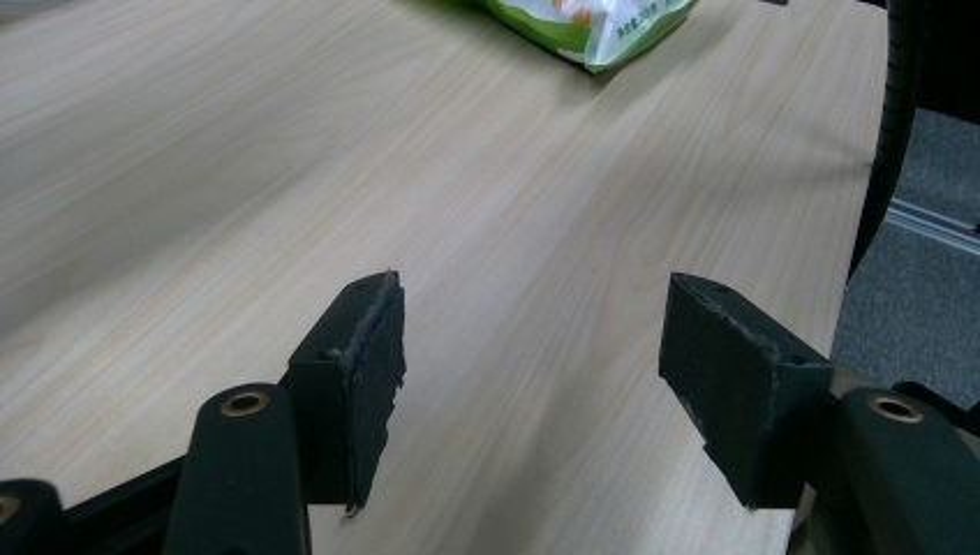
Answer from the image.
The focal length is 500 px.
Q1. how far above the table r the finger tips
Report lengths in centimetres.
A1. 6.1cm.

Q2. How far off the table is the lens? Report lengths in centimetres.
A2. 15.5cm.

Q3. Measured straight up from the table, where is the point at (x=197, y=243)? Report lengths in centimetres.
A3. 0.0cm.

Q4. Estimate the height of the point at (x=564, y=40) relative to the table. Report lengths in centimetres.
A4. 1.8cm.

